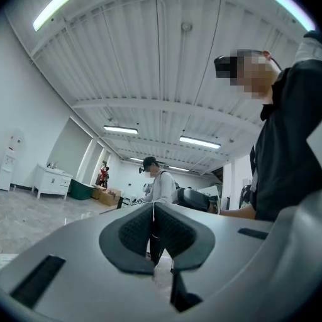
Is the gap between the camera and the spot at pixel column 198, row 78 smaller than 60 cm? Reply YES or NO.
NO
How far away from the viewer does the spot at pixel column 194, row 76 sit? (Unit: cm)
Roughly 123.8 cm.
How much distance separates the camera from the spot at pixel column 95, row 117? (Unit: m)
That's 2.799 m.
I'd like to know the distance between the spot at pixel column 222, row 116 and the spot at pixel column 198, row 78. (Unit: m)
That's roughly 0.966 m.
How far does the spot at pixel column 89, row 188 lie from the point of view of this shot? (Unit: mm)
It's about 3185 mm away.
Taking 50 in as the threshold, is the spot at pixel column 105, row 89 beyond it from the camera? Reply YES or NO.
YES
